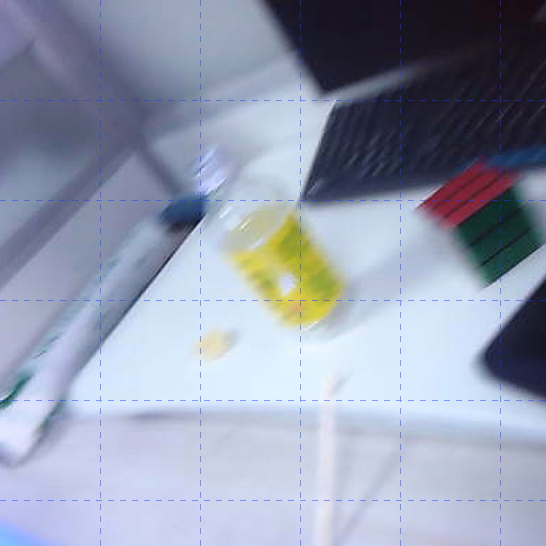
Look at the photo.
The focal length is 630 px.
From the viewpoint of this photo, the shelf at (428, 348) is 44.9 cm away.
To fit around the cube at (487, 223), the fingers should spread 5.4 cm.
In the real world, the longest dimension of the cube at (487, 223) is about 7.9 cm.
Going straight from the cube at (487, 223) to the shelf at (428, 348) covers 9.5 cm.
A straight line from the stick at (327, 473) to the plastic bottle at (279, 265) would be 16.9 cm long.
